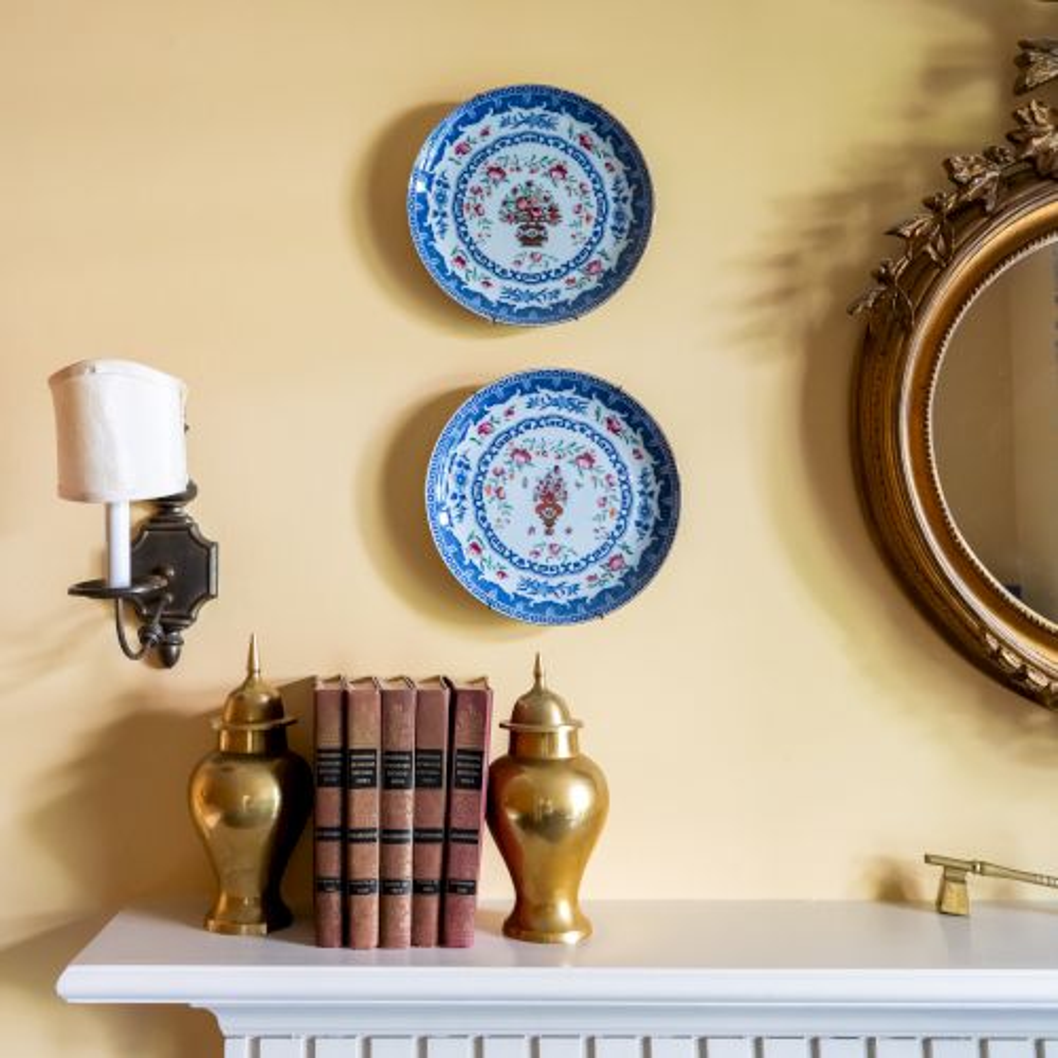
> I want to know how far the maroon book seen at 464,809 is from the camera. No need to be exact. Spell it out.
One hundred twenty-seven centimetres
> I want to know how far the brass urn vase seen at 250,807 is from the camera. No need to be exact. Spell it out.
One hundred twenty-seven centimetres
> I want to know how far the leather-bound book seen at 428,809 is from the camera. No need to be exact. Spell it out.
One hundred twenty-seven centimetres
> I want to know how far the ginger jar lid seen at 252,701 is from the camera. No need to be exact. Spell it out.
One hundred thirty centimetres
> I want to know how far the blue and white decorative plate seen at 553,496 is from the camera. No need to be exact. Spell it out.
One hundred thirty-nine centimetres
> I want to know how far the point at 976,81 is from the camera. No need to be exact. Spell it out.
One hundred forty-two centimetres
